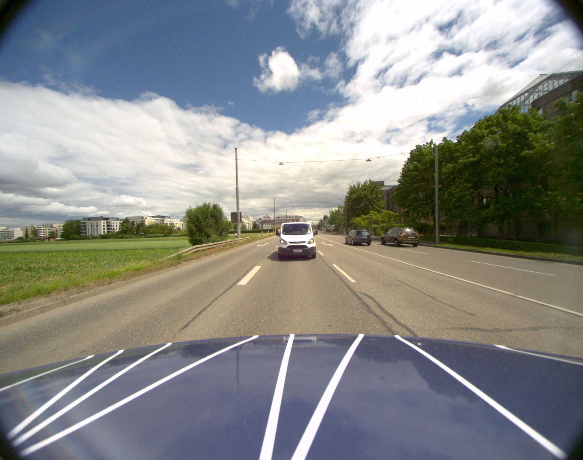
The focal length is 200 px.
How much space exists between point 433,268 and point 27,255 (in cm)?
4887

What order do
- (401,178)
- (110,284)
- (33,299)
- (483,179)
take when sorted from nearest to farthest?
(33,299) → (110,284) → (483,179) → (401,178)

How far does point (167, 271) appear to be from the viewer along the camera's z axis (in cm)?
794

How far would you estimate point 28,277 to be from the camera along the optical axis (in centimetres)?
1307

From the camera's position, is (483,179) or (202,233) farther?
(483,179)

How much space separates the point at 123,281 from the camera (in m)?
6.07

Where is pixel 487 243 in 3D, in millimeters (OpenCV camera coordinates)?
(17601, 1032, 18521)

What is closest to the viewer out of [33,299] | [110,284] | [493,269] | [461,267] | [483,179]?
[33,299]

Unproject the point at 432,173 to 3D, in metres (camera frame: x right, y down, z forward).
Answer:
(16.26, -6.89, 23.86)

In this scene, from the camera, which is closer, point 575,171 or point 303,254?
point 303,254

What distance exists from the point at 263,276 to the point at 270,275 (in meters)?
0.29

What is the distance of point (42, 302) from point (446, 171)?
89.6ft

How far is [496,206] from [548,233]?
33.5 ft

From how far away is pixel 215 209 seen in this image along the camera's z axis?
49.4 ft

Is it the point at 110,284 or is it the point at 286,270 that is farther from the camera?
the point at 286,270

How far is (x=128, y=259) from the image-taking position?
20760 millimetres

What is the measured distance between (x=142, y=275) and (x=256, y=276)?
12.4ft

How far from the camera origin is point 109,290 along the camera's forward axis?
5.46 m

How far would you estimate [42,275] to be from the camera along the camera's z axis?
14.0 meters

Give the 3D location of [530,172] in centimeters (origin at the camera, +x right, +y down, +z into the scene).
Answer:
(1727, -433, 1490)

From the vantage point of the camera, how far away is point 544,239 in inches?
851

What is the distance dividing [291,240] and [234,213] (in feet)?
48.8

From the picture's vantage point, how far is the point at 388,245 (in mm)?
18755
